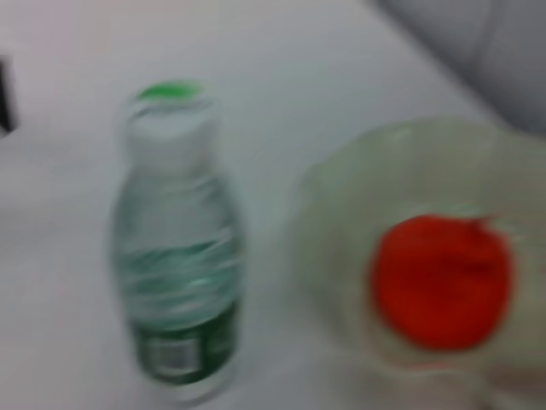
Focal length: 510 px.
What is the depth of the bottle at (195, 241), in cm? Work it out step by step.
Real span ≈ 5.3 cm
Opposite edges: (112, 241), (241, 241)
Span in pixels = 241 - 112 = 129 px
Depth = focal length * real span / span in pixels = 510 * 5.3 / 129 = 21.0 cm
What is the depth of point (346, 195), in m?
0.347
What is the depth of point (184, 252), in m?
0.202
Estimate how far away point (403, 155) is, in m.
0.366
